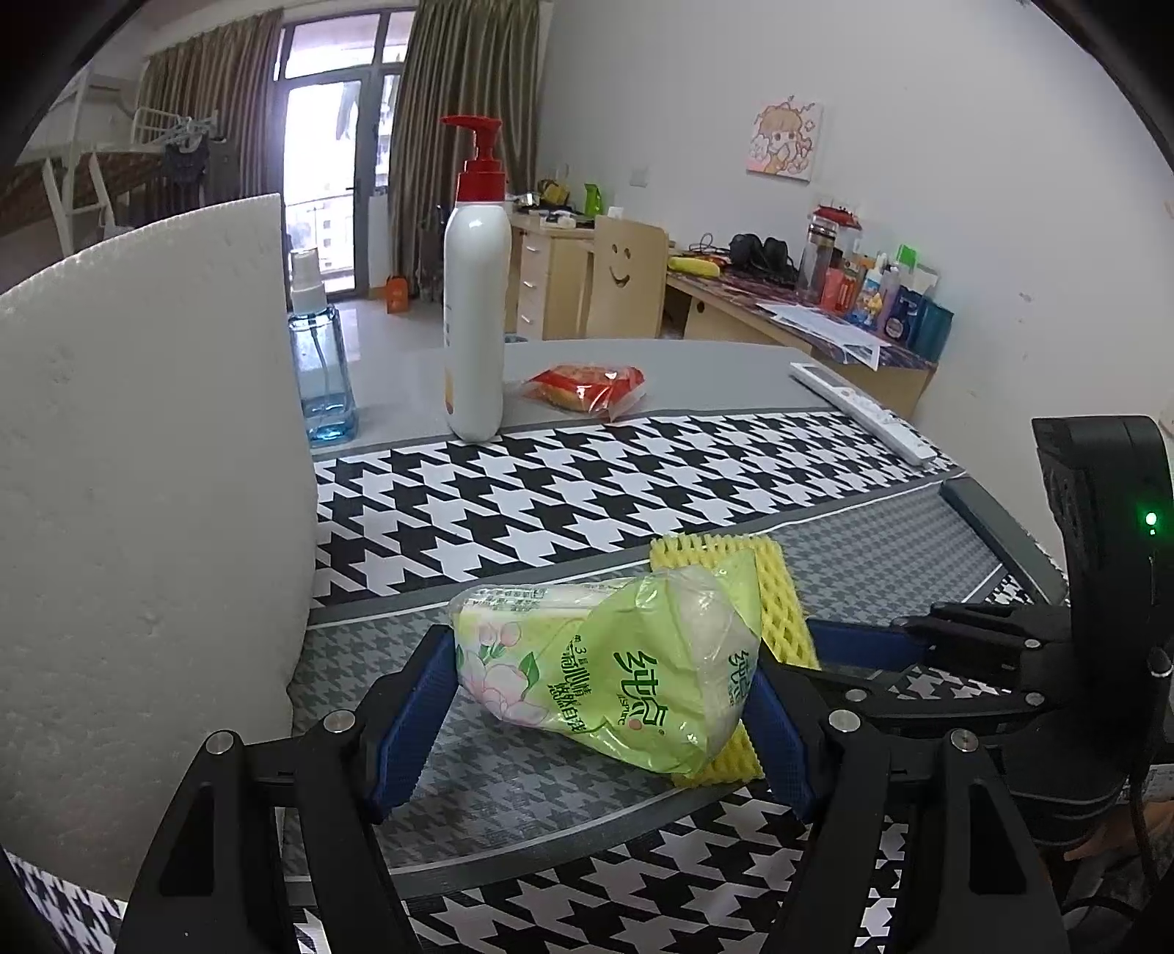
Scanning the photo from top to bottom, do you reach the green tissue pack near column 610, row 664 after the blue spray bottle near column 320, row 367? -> yes
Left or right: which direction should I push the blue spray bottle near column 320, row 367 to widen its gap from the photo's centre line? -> left
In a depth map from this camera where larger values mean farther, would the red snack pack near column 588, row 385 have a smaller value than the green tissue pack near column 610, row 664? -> no
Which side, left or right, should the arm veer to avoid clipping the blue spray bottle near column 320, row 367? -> right
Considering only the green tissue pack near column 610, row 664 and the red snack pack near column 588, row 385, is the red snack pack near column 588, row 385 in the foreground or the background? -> the background
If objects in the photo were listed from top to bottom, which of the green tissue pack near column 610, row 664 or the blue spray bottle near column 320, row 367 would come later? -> the green tissue pack
